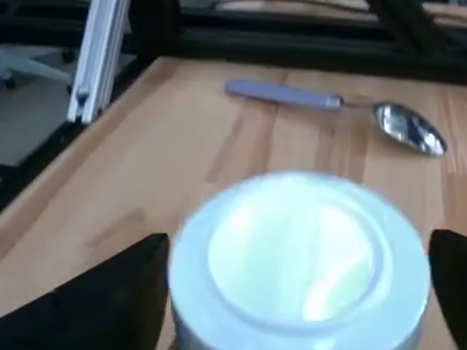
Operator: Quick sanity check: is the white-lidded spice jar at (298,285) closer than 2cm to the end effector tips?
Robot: no
